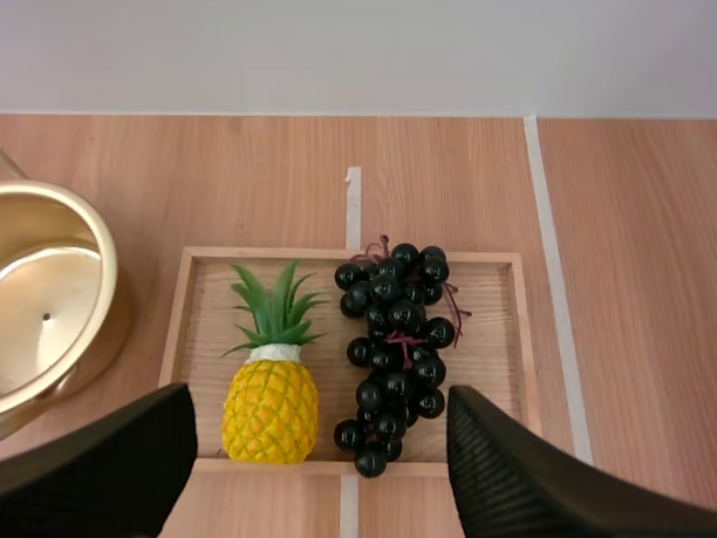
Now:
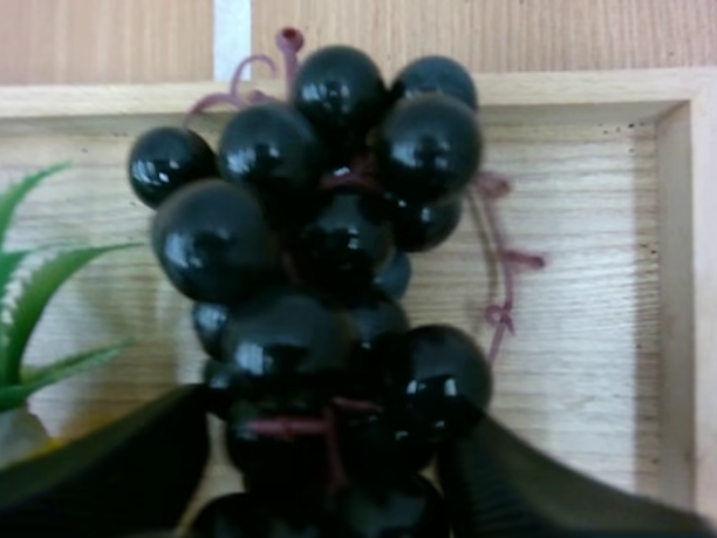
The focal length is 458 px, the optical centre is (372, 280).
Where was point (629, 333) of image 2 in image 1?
[503, 340]
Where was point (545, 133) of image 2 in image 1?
[469, 271]
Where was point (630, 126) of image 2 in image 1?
[498, 270]
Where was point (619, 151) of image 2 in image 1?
[494, 278]
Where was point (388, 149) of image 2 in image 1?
[424, 269]
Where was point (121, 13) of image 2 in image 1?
[309, 223]
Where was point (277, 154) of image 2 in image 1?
[394, 270]
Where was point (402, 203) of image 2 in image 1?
[425, 288]
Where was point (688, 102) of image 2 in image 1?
[511, 263]
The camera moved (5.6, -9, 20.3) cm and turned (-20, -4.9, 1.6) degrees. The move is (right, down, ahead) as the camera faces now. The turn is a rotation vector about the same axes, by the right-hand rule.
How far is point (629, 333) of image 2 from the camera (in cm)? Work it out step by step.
Match in image 1: (503, 340)
Lens distortion: small
Corrected for the turn = (503, 340) rotated by (20, 4.9, -1.6) degrees = (549, 173)
Disparity in y = 173 - 333 = -160 px
Pixels from centre = 173 - 280 = -107 px
Depth = (focal length * move down - pixels from centre * move ahead) / disparity = (458 * (-9) - (-107) * 20.3) / (-160) = (-4122 - (-2172.1)) / (-160) = -1949.9 / (-160) = 12.2 cm
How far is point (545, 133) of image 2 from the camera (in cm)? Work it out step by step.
Match in image 1: (469, 271)
Lens distortion: small
Corrected for the turn = (469, 271) rotated by (20, 4.9, -1.6) degrees = (517, 97)
Disparity in y = 97 - 133 = -36 px
Pixels from centre = 97 - 280 = -183 px
Depth = (focal length * move down - pixels from centre * move ahead) / disparity = (458 * (-9) - (-183) * 20.3) / (-36) = (-4122 - (-3714.9)) / (-36) = -407.1 / (-36) = 11.3 cm
